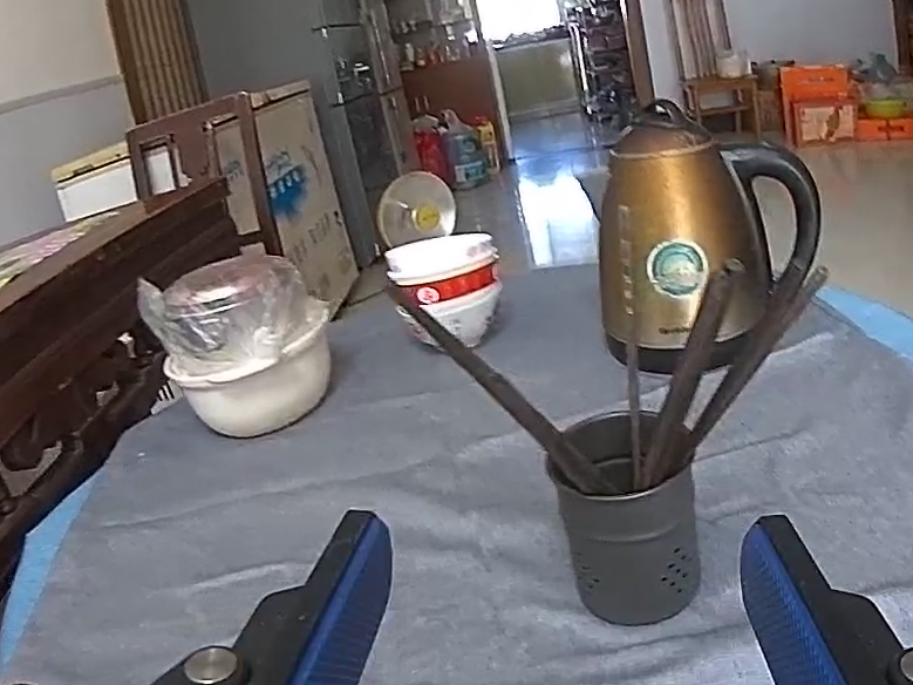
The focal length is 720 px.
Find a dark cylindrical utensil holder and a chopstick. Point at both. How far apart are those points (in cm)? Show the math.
Dark cylindrical utensil holder: pixel (633, 544), depth ~ 36.1 cm
Chopstick: pixel (574, 466), depth ~ 38.6 cm
Gap across the image ~ 4.8 cm
Depth gap = 38.6 - 36.1 = 2.5 cm
Total distance = sqrt(gap across the image**2 + depth gap**2) = sqrt(4.8**2 + 2.5**2) = 5.4 cm
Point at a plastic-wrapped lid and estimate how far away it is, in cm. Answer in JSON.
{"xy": [242, 306], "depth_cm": 62.6}
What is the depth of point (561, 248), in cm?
299.8
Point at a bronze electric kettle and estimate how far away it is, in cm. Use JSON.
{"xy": [685, 190], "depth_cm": 59.7}
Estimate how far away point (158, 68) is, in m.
2.469
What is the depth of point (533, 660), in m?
0.377
